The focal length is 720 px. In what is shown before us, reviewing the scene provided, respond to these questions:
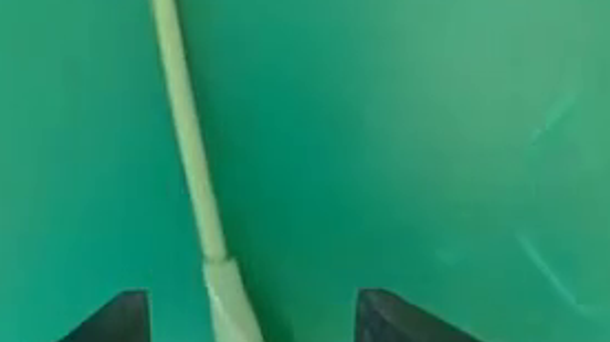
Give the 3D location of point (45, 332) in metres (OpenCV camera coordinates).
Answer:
(-0.059, 0.037, 0.153)

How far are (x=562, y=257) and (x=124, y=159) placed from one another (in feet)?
0.300

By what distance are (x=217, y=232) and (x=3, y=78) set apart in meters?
0.058

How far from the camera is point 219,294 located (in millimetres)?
147

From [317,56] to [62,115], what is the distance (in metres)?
0.055

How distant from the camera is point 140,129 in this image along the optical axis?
0.150 metres

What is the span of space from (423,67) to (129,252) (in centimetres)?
7.2

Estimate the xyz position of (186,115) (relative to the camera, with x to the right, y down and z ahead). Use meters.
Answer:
(-0.025, -0.012, 0.147)

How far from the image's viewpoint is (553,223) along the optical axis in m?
0.151

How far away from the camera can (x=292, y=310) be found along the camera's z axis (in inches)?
6.01

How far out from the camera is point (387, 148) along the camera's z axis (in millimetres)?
150

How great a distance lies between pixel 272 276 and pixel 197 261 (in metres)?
0.016

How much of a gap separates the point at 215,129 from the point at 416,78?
42 millimetres

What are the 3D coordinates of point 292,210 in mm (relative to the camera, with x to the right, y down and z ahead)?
(-3, 8, 151)

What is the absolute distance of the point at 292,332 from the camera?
0.501 feet

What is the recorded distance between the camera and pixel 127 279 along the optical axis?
0.152 metres

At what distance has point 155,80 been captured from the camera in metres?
0.149

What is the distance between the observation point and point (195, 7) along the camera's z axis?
14.7 centimetres
